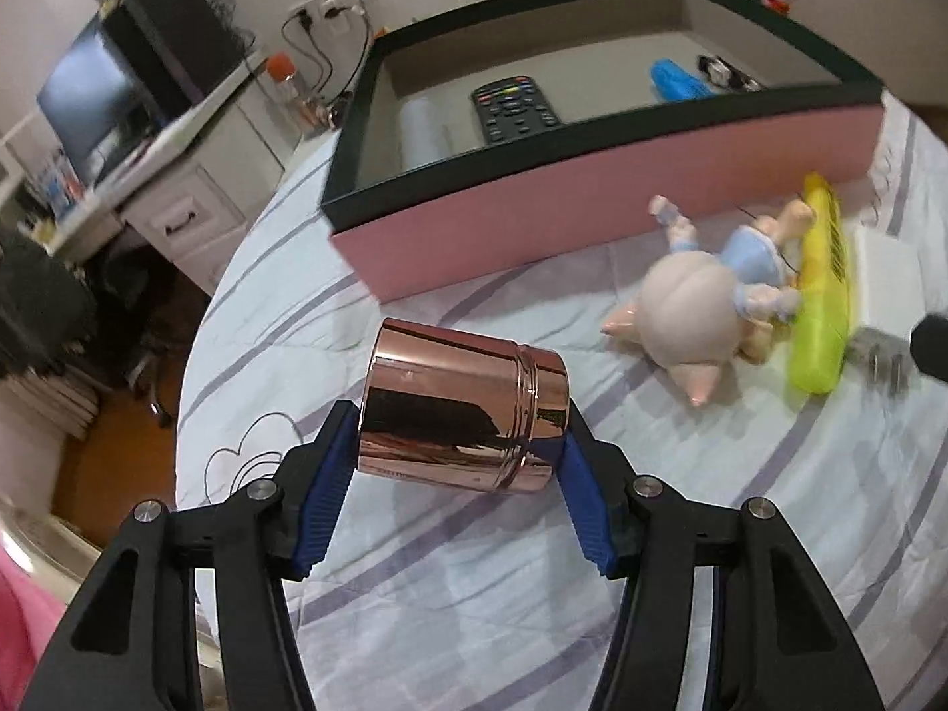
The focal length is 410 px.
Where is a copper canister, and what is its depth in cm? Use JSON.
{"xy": [461, 410], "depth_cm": 9.7}
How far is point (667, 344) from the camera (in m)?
0.11
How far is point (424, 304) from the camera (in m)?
0.18
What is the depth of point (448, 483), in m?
0.10
